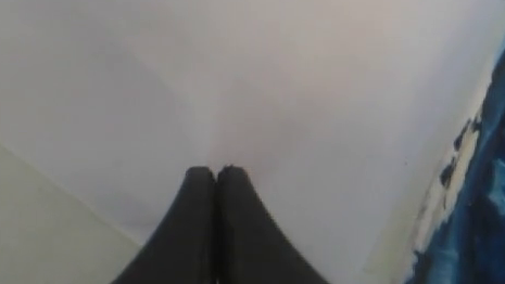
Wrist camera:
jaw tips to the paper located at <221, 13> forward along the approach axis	3.7 cm
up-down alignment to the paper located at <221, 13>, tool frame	up by 3.5 cm
